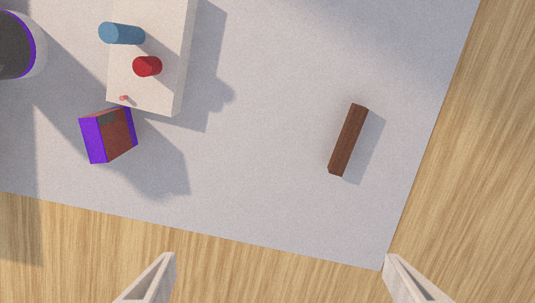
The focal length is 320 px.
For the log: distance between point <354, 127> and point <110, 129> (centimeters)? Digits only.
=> 20.6
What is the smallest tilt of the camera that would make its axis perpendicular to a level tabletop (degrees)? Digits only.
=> 18
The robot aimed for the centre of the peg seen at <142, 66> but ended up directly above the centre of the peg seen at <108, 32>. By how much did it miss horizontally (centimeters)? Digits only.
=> 2.6
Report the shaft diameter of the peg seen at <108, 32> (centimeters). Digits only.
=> 1.4
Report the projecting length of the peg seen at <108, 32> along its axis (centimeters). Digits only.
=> 4.3
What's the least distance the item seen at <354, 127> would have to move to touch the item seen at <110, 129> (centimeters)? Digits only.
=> 18.4
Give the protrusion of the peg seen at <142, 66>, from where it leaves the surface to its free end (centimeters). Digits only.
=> 2.2
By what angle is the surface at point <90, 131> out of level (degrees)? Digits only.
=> 0
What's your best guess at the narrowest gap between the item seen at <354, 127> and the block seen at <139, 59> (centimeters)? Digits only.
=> 14.8
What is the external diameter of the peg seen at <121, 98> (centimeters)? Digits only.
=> 0.4
